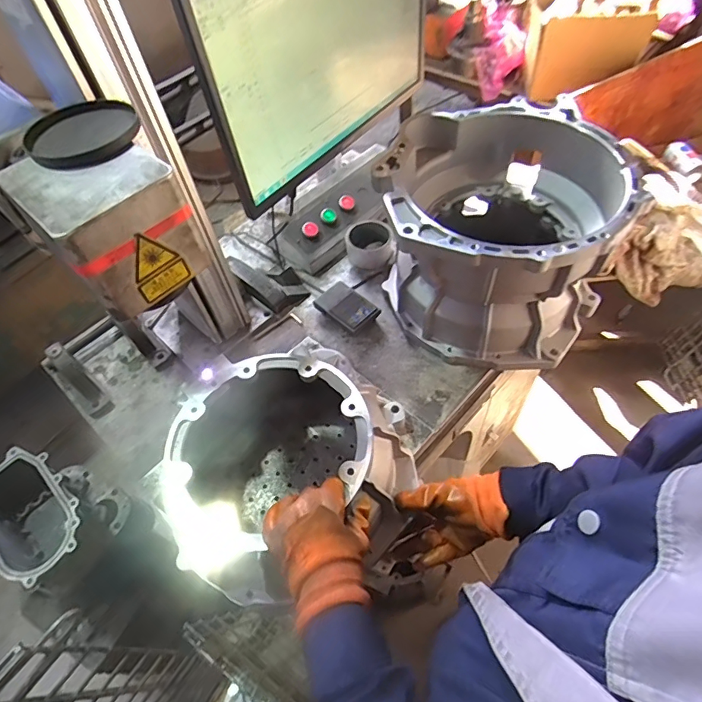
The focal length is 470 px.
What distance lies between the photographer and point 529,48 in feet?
6.17

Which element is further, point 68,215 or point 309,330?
point 309,330

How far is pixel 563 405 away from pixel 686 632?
5.095ft

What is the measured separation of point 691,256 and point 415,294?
3.192 ft

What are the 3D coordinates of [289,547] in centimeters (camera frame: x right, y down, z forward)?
(-6.0, 19.1, 46.0)

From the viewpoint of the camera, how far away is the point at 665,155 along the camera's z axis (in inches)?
64.17

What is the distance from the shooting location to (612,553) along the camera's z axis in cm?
26.0

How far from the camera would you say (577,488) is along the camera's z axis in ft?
1.54

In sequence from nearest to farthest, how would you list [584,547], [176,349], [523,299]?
1. [584,547]
2. [523,299]
3. [176,349]

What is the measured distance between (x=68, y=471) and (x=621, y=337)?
1.74 metres

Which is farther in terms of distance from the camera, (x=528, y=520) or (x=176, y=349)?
(x=176, y=349)

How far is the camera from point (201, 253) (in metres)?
0.41

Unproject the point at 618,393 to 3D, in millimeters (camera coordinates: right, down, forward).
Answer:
(961, 153, 1696)

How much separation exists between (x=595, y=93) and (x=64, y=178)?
1.90m

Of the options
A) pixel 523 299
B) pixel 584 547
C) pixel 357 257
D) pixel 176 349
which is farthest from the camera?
pixel 357 257

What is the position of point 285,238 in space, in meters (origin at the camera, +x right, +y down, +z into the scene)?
(-0.123, -0.210, 0.883)

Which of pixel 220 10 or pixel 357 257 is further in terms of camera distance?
pixel 357 257

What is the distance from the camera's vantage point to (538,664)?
229 millimetres

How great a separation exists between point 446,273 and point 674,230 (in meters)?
0.99

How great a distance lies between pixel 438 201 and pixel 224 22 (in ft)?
1.30

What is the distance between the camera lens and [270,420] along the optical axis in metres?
0.72

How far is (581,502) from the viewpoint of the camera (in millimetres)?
294

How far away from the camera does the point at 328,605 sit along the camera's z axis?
0.41 meters
